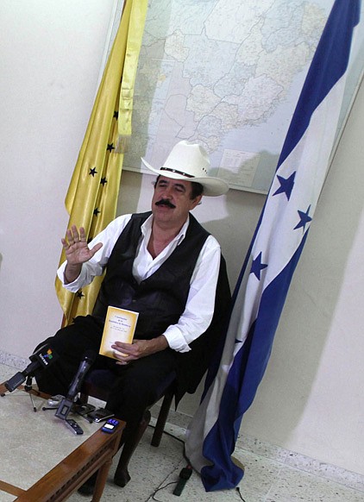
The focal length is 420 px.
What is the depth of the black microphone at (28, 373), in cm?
146.3
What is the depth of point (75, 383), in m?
1.444
